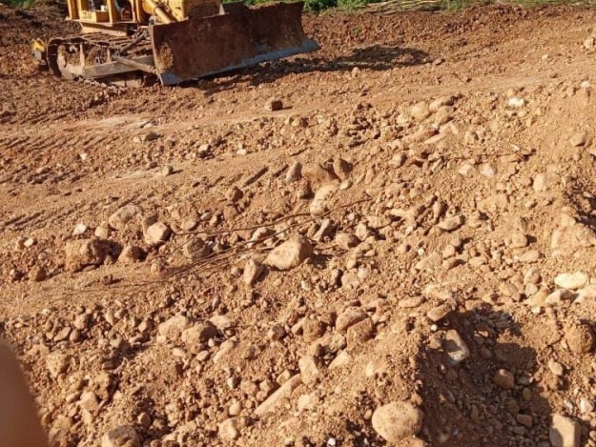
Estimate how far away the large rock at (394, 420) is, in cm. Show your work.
Endpoints: (371, 422), (423, 422)
Physical span ≈ 20.8 cm
Span in pixels = 423 - 371 = 52 px
Focal length ≈ 740 px
Distance from the camera = focal length * physical span / span in pixels = 740 * 20.8 / 52 = 296.0 cm
